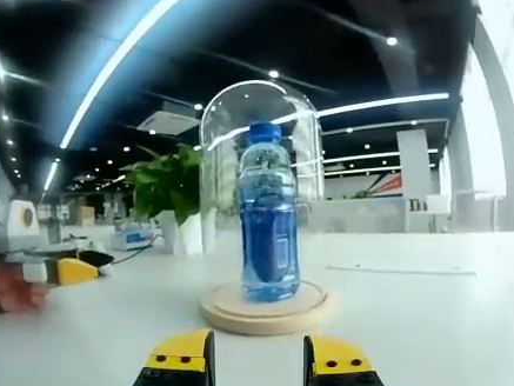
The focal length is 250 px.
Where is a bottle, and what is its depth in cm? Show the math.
Location: (266, 177)
Edges: (240, 213), (295, 211)
Span in the image = sqrt((295 - 240)**2 + (213 - 211)**2) = 55 px
True span ~ 6.2 cm
Distance = focal length * true span / span in the image = 250 * 6.2 / 55 = 28.2 cm
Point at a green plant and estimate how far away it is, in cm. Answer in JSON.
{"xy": [164, 180], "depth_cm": 59.0}
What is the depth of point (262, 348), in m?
0.194
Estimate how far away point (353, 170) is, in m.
4.901
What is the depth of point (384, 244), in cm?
71.3
